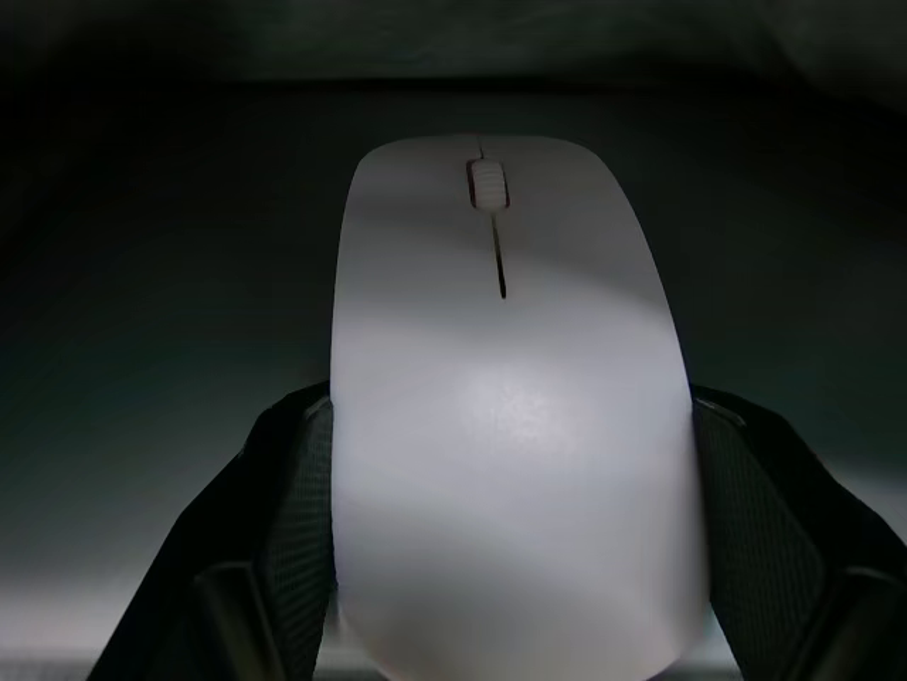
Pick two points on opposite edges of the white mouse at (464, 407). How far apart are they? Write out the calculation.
True span ≈ 5.3 cm
Opposite edges: (335, 407), (690, 407)
Apparent span = 690 - 335 = 355 px
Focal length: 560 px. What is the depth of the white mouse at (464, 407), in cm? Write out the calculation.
Distance = focal length * true span / apparent span = 560 * 5.3 / 355 = 8.4 cm
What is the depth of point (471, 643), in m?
0.07
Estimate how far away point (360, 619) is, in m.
0.08
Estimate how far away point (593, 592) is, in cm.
7.6
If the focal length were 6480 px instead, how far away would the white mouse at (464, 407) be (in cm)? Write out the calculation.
Distance = focal length * true span / apparent span = 6480 * 5.3 / 355 = 96.7 cm
